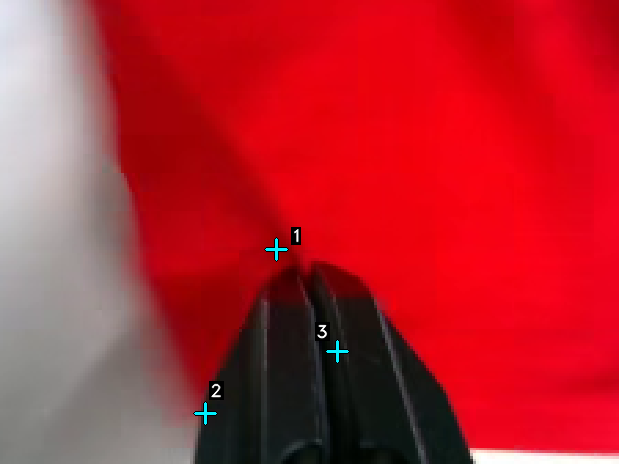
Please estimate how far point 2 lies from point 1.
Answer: 0.046 m
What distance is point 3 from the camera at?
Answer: 0.066 m
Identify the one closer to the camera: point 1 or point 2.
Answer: point 2
